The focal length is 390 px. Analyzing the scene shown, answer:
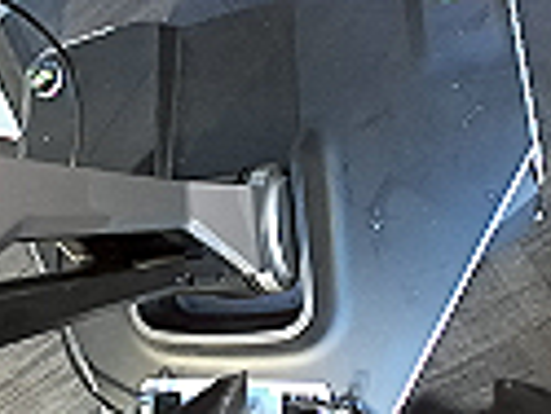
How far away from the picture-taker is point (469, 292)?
0.64 meters

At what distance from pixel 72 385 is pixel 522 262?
982 mm

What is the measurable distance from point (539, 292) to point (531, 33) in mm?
426

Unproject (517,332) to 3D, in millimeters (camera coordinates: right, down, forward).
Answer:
(405, 210, 611)

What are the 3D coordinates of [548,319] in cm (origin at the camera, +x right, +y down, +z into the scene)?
(44.6, 18.3, 59.3)

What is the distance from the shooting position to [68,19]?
91.6 cm

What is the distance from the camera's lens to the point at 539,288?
598mm

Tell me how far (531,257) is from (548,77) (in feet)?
0.97

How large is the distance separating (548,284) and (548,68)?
351mm

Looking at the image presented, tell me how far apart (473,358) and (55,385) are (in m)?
0.92

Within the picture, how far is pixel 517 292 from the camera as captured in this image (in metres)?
0.61

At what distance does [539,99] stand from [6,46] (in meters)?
1.16

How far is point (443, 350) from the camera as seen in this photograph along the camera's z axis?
0.65m

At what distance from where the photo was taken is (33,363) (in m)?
0.96

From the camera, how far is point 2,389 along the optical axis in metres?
1.00

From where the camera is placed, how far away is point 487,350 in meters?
0.63

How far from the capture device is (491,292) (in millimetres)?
625

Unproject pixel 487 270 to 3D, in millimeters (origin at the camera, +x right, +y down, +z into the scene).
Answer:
(359, 108, 626)
